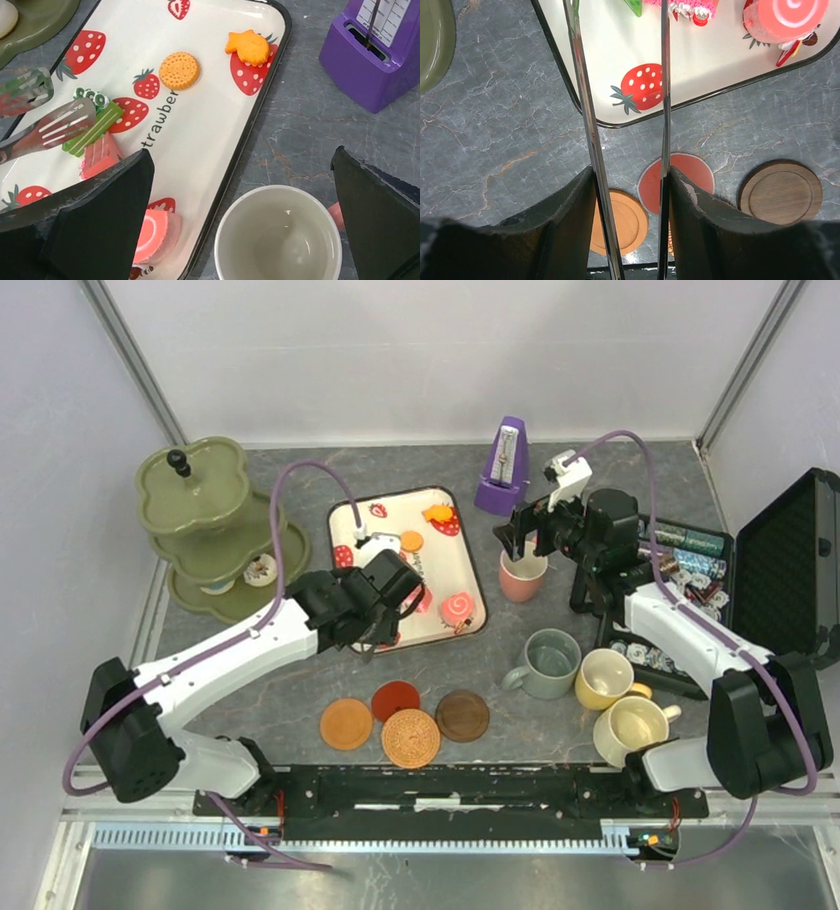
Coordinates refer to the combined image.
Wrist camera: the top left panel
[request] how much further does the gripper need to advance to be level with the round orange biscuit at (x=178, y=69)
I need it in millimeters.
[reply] Looks like 211 millimeters.
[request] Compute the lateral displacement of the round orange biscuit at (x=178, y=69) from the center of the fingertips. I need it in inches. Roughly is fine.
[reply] Around 3 inches to the left.
